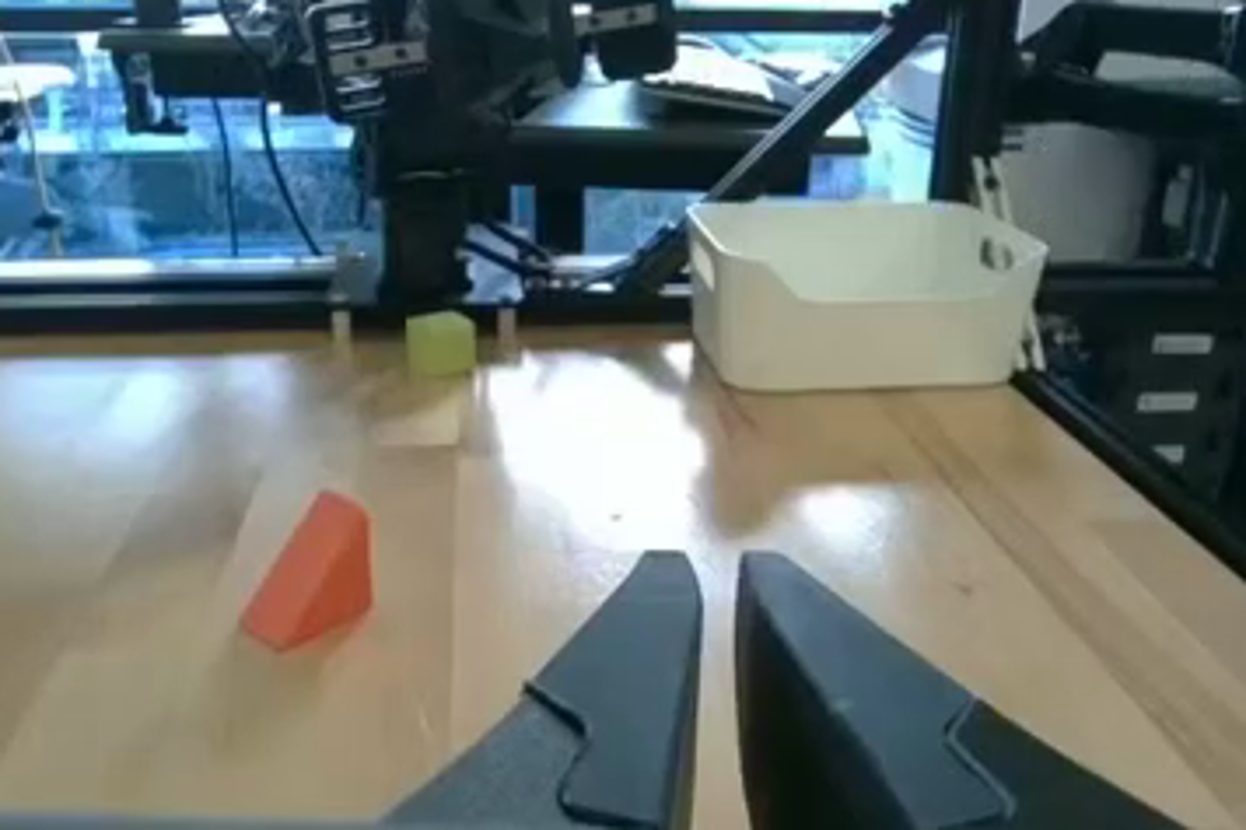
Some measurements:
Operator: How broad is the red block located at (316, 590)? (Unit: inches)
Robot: about 1.5 in
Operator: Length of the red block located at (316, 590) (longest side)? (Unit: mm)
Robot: about 59 mm
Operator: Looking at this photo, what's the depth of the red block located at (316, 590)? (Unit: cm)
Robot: about 42.0 cm
